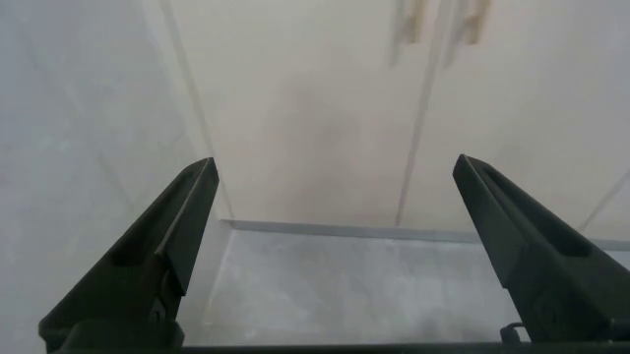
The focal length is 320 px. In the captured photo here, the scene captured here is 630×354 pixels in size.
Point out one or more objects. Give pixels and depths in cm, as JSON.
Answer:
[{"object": "double cabinet doors", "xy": [325, 108], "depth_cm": 50.6}]

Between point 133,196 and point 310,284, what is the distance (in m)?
0.443

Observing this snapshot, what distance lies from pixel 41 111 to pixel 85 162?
73 mm

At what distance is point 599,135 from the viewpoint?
48.1 centimetres

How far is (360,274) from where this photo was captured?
2.450 ft

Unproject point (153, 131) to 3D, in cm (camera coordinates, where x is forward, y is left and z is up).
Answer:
(49.4, 24.6, 7.4)

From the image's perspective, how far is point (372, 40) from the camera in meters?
0.420

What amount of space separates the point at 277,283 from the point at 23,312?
0.501m

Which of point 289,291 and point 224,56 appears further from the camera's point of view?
point 289,291

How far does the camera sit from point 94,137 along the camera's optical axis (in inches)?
15.25

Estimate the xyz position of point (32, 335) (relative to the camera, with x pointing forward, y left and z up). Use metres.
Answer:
(0.326, 0.286, -0.160)

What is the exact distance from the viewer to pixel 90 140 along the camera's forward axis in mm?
380

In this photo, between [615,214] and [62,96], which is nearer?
[62,96]

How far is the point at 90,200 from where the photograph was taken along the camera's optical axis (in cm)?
38.5

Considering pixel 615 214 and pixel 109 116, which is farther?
pixel 615 214

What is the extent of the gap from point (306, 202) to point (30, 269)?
0.452 metres

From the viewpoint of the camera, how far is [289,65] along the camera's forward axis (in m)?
0.458

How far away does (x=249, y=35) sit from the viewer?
43.5cm
